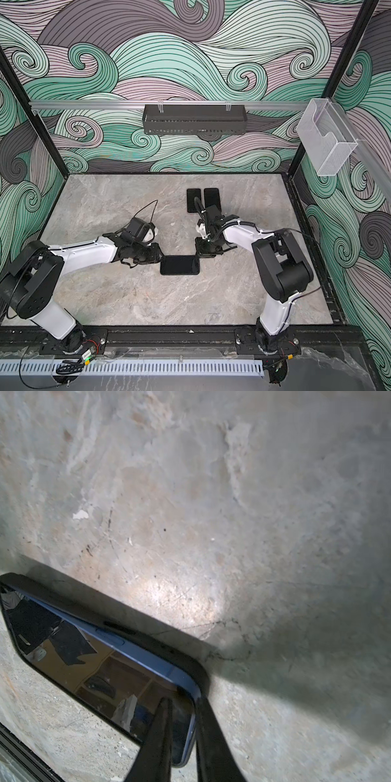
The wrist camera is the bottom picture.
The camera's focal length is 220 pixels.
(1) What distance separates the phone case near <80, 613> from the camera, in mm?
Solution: 125 millimetres
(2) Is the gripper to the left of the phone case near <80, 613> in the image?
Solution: no
